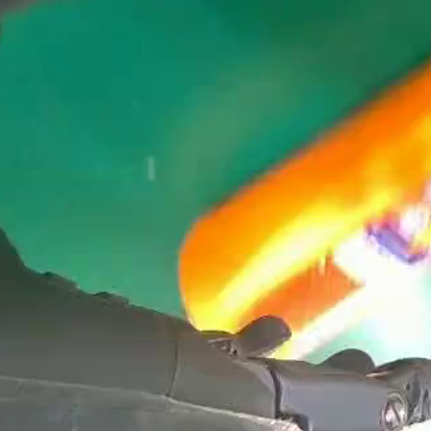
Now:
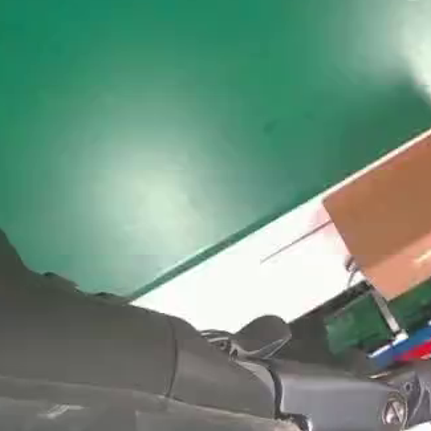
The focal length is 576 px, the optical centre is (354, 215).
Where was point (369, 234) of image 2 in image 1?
out of view
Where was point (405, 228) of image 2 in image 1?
out of view
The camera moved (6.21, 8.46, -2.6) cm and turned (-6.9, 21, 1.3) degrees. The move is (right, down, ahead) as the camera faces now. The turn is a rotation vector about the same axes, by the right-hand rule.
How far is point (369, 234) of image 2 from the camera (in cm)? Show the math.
Match in image 1: out of view, so can't triangulate
Depth by eye ~ 77.3 cm
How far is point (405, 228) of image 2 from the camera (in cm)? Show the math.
Match in image 1: out of view, so can't triangulate
Depth by eye ~ 76.4 cm
